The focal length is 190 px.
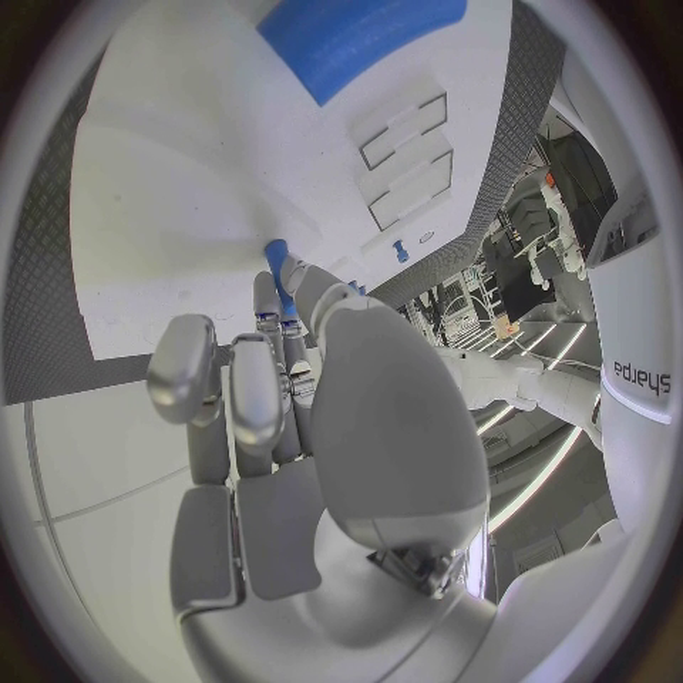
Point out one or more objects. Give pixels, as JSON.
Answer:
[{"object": "cylinder", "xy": [359, 36]}]

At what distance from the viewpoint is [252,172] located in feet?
0.272

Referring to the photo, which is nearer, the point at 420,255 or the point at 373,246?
the point at 373,246

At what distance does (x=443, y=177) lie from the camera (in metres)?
0.116

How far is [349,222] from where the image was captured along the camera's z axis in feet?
0.510

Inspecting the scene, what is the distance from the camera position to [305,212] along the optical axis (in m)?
0.126

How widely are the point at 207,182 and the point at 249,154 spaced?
0.025 m

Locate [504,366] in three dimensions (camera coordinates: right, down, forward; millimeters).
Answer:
(434, 53, 378)

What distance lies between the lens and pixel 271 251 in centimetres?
12.4

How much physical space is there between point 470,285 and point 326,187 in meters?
3.833

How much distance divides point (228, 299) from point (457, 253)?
0.477 m

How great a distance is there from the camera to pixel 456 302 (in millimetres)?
2418

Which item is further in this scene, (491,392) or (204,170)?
(491,392)

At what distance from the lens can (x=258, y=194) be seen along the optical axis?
0.095 m

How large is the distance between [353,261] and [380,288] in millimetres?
174

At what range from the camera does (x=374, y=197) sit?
0.118 metres

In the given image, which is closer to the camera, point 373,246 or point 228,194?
point 228,194

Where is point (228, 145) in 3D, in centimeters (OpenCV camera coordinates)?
(-5.1, -7.4, 6.4)
